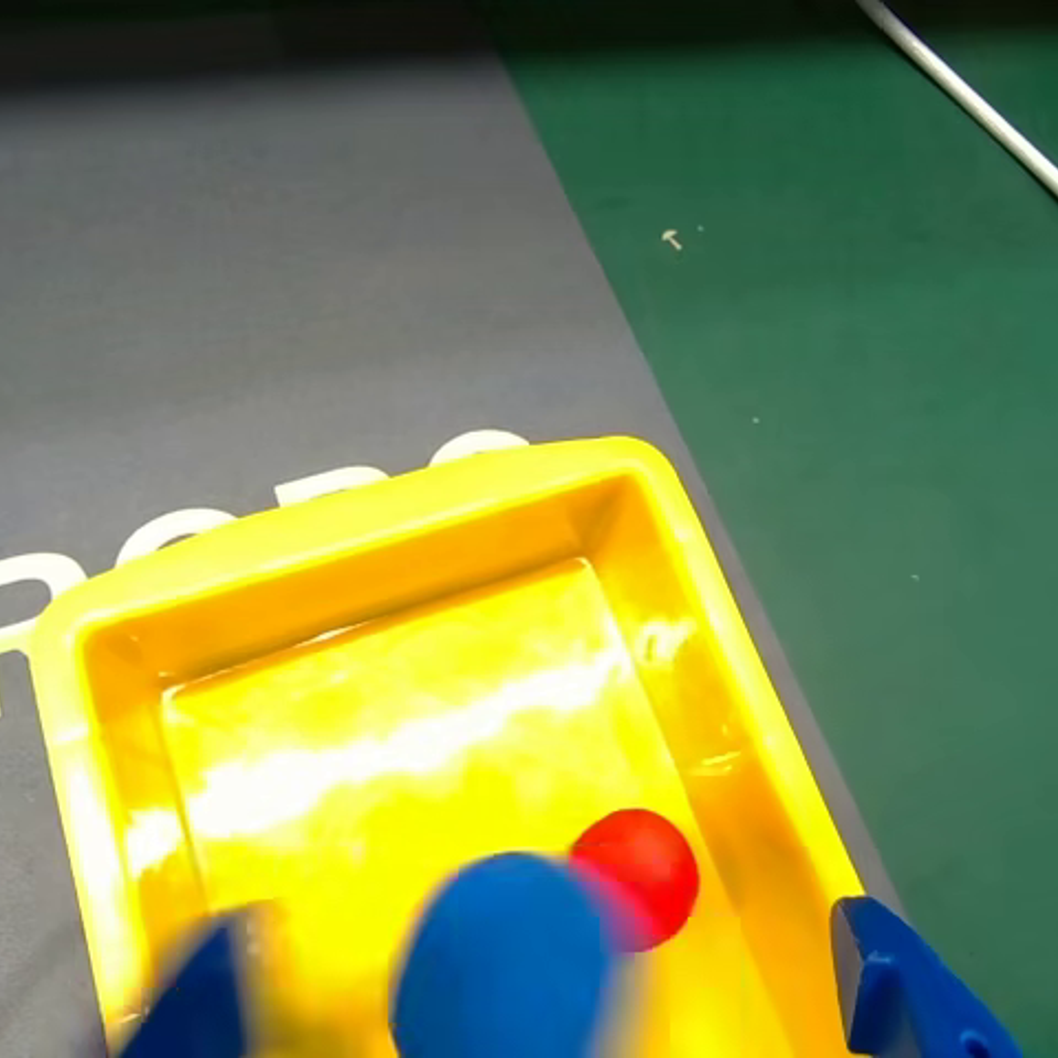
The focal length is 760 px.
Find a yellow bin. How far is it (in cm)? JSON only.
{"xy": [358, 693], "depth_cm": 22.5}
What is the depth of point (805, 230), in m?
0.334
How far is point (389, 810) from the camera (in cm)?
21.5
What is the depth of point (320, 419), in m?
0.260
